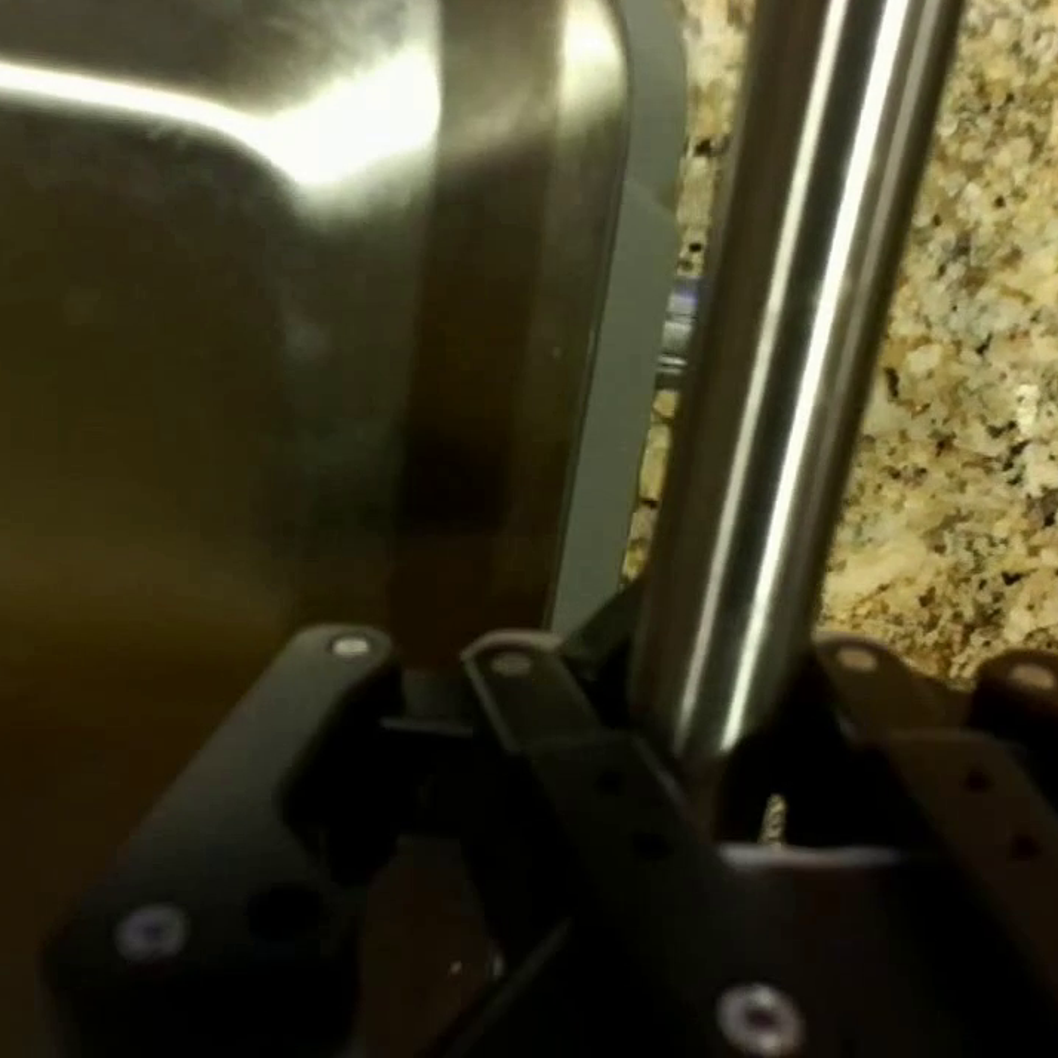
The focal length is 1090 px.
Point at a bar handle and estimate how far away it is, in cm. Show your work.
Location: (796, 332)
Endpoints: (690, 372), (861, 404)
Apparent size = √((861 - 690)² + (404 - 372)²) = 174 px
Real size ≈ 1.8 cm
Depth = focal length × real size / apparent size = 1090 × 1.8 / 174 = 11.3 cm
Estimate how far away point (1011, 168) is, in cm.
31.4
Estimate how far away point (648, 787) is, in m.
0.096
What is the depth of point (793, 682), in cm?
12.5
